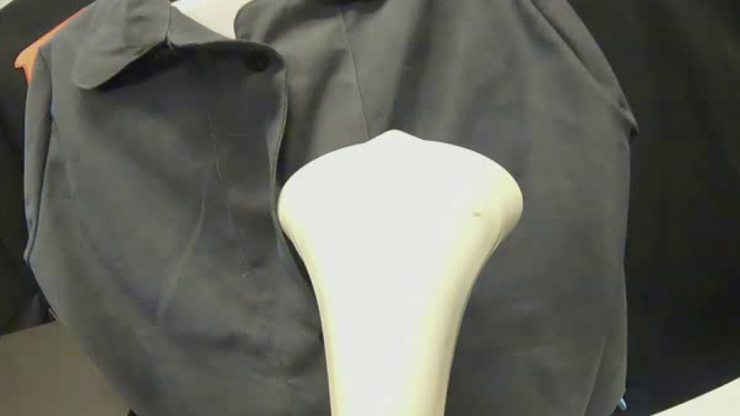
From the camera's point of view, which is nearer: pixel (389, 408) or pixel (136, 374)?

pixel (389, 408)

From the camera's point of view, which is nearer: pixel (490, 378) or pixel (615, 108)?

pixel (615, 108)

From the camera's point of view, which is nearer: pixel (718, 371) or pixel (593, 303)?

pixel (593, 303)

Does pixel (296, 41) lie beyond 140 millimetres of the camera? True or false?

true

